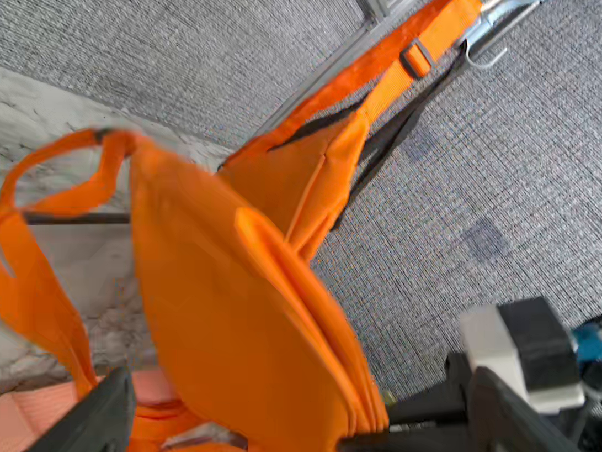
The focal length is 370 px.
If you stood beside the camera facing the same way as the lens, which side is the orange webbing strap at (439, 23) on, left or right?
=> right
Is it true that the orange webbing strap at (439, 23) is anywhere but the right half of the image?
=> no
